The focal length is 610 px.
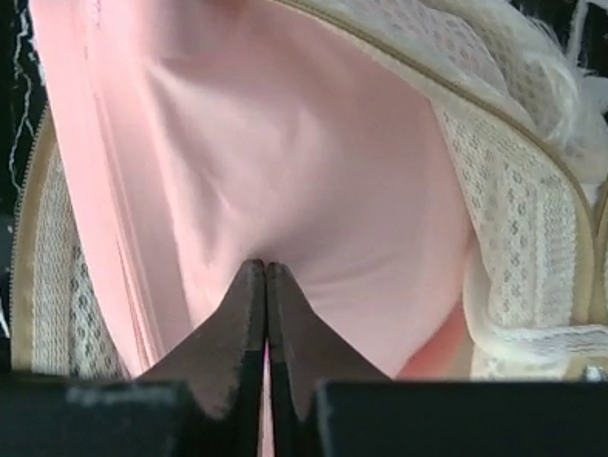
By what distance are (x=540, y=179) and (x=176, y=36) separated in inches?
3.47

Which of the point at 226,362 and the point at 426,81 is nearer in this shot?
the point at 226,362

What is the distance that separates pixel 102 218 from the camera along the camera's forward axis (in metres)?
0.14

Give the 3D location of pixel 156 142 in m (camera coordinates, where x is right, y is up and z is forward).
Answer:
(-0.033, 0.019, 0.133)

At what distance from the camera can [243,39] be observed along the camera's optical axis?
134 mm

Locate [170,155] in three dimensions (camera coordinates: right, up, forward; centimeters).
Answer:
(-3.0, 1.7, 13.4)

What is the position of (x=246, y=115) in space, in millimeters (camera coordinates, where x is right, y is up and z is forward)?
(-13, 26, 135)

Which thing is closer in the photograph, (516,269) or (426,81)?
(426,81)

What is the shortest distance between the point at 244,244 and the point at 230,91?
0.118 feet

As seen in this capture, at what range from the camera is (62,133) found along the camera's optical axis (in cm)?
13.3

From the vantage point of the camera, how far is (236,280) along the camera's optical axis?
0.420 feet

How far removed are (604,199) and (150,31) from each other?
120 mm

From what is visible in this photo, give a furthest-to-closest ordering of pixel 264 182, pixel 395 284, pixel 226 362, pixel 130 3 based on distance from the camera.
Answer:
pixel 395 284 > pixel 264 182 > pixel 130 3 > pixel 226 362

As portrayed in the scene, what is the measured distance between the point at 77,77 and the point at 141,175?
25mm

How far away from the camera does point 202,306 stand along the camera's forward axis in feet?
0.48

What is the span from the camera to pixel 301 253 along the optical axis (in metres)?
0.15

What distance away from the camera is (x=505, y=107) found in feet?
0.44

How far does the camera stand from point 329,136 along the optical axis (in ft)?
0.47

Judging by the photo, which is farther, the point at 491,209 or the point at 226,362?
the point at 491,209

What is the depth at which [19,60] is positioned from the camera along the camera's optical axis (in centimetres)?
31.5

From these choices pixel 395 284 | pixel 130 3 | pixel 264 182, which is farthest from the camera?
pixel 395 284

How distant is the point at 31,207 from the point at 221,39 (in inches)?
2.44
